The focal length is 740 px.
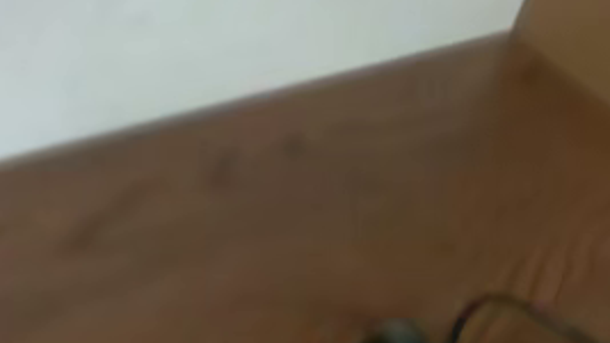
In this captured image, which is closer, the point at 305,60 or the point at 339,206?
the point at 339,206

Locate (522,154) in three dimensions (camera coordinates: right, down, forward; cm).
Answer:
(25.1, -2.0, 83.1)

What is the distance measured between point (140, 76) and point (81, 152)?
0.263 ft

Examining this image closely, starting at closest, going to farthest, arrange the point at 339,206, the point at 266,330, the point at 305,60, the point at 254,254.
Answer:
the point at 266,330 → the point at 254,254 → the point at 339,206 → the point at 305,60

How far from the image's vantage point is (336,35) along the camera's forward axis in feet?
2.65

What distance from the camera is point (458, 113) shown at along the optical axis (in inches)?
34.16

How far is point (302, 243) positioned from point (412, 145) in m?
0.20

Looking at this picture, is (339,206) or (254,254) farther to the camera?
(339,206)

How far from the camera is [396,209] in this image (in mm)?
710

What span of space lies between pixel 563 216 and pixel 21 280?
1.663 feet

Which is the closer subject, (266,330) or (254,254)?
(266,330)

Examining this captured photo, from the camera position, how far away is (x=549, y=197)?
782mm

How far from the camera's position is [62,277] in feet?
1.89

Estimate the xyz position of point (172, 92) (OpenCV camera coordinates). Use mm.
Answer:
(-116, -73, 712)

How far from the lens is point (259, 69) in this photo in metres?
0.77

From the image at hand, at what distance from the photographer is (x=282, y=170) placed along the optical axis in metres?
0.72

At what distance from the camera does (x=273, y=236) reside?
0.65 meters

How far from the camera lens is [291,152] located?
74.0 cm

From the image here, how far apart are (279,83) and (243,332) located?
0.31 meters

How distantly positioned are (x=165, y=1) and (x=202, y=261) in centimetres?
21.5

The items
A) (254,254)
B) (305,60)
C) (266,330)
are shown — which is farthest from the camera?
(305,60)

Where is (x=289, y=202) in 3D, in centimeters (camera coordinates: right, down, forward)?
(-1.1, 2.7, 68.5)

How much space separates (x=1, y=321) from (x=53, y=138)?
0.580ft
